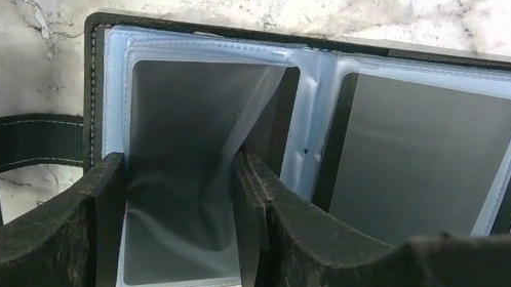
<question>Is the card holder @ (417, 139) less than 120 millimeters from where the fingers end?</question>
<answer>yes</answer>
